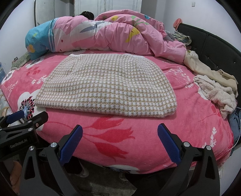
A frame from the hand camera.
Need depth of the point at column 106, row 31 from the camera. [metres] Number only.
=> 0.450
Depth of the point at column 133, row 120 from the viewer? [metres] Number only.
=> 0.237
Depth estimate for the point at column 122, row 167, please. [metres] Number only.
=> 0.206
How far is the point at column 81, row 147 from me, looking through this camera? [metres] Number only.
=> 0.203
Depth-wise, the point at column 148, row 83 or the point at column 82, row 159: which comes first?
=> point at column 82, row 159
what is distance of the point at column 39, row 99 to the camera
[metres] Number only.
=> 0.225
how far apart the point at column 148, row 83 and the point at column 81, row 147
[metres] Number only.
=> 0.277
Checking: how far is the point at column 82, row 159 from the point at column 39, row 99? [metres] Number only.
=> 0.236
